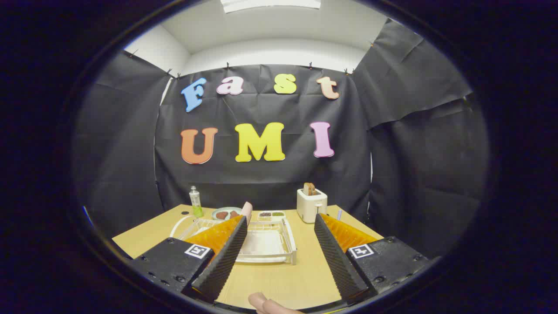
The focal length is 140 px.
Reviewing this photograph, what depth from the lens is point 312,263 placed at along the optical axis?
0.33 metres

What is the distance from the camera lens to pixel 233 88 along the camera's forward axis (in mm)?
961

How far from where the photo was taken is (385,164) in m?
0.85

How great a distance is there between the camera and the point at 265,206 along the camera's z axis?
94.5 cm

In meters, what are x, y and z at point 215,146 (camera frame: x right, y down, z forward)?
(-0.490, -0.120, 0.931)

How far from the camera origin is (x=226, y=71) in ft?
3.13

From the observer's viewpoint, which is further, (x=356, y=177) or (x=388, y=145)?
(x=356, y=177)

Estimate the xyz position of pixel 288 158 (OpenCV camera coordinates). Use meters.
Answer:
(0.039, -0.019, 0.999)

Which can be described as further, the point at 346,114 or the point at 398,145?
the point at 346,114

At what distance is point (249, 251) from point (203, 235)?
43.8 cm

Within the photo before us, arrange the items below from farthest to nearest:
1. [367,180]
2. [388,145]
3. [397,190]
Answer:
[367,180]
[388,145]
[397,190]

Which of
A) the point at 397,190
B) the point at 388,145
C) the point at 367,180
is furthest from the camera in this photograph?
the point at 367,180

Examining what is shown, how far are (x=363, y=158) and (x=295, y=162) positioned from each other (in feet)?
1.91

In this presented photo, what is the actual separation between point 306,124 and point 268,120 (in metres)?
0.29

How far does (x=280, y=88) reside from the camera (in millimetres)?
1026

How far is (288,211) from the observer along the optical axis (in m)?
0.85

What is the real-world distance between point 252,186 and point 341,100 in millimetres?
1096

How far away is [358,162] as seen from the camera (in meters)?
1.03

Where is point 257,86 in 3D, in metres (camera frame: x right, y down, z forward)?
(-0.207, -0.709, 0.995)

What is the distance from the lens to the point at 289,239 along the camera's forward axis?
1.196 ft

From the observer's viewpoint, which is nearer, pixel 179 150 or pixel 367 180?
pixel 179 150

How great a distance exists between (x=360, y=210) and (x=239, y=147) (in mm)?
1154

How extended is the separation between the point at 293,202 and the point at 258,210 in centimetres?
25.9
